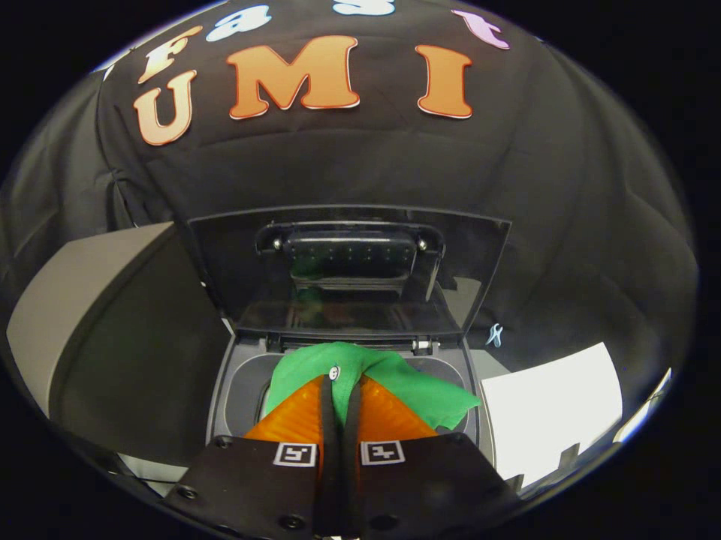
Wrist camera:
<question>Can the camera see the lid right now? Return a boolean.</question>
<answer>True</answer>
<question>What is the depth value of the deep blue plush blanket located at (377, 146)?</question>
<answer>The camera can't see the deep blue plush blanket from here.</answer>
